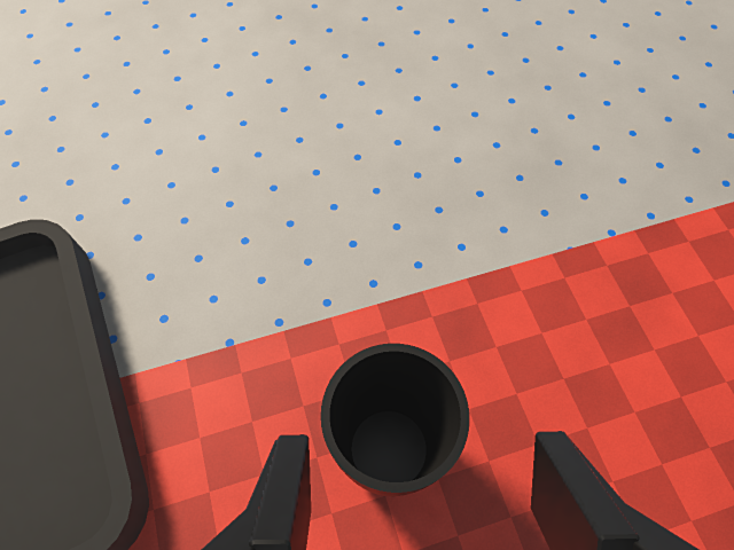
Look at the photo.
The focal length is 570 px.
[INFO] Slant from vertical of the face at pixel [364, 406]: 6°
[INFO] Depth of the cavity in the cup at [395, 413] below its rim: 6.2 cm
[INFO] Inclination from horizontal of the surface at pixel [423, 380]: 86°
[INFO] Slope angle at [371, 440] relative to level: 0°
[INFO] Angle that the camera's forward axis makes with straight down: 27°
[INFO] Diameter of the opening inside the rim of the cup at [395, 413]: 4.1 cm
